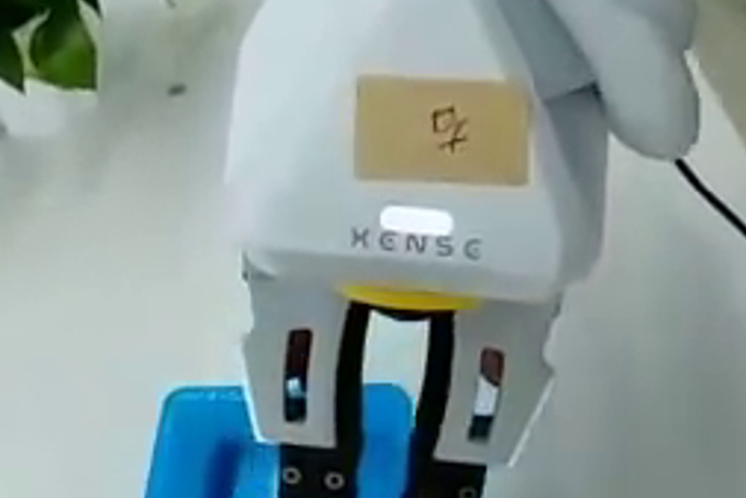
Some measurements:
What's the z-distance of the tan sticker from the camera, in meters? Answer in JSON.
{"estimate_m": 0.090}
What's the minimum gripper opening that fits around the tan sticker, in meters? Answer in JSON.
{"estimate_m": 0.015}
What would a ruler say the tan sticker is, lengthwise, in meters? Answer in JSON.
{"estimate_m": 0.026}
